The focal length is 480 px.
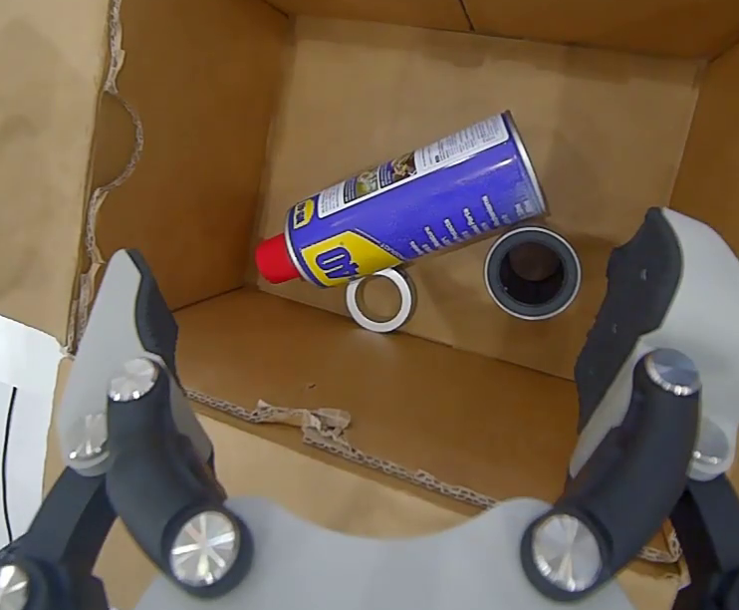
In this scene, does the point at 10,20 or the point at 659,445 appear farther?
the point at 10,20

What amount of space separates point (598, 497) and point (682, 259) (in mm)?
44

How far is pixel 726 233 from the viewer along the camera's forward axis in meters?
0.191

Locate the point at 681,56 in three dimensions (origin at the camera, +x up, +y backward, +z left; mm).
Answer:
(144, -247, -183)

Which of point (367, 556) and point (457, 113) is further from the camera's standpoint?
point (457, 113)

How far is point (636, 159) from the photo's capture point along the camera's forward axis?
28.4cm

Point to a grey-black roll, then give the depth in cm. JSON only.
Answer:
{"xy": [530, 271], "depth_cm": 27.9}

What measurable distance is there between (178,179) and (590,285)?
274 millimetres

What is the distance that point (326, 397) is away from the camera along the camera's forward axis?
0.260 meters

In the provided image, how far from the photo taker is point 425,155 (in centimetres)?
27.3

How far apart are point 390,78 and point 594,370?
0.289 m

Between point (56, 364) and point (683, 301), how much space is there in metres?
0.572

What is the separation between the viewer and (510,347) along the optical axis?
342 millimetres

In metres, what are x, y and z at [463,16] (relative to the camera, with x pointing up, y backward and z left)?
(0.175, -0.265, -0.054)

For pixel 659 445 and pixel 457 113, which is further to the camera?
pixel 457 113

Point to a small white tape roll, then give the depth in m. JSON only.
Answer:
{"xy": [381, 301], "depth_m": 0.360}

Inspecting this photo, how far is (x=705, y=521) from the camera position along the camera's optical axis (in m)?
0.076

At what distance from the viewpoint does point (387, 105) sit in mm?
326

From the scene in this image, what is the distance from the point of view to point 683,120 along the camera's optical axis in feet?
0.881
